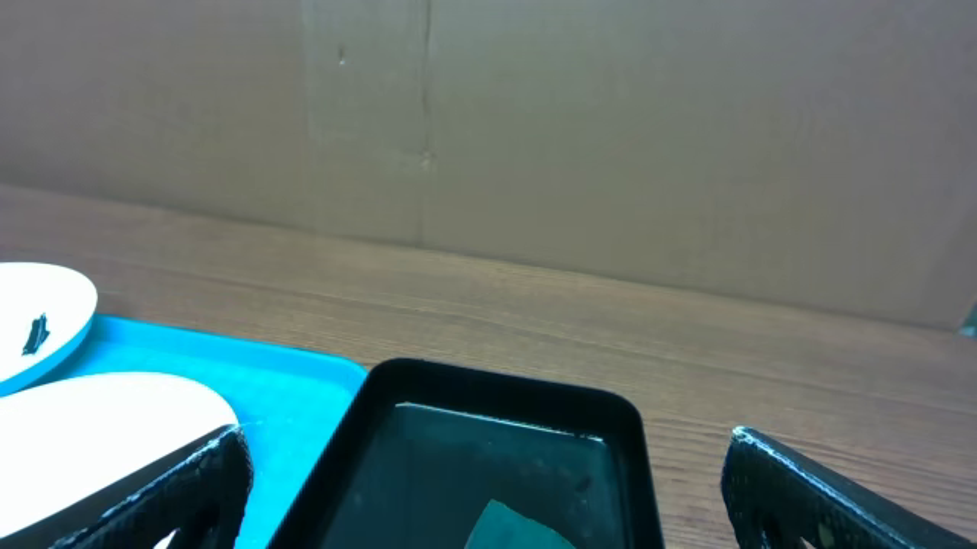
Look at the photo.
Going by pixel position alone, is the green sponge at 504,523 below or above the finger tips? The green sponge at 504,523 appears below the finger tips in the image.
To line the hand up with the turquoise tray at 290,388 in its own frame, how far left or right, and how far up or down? Move the gripper 15.0 centimetres left and 16.8 centimetres down.
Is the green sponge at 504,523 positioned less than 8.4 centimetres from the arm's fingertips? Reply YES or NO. NO
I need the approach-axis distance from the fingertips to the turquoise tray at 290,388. Roughly 23.6 centimetres ahead of the tips.
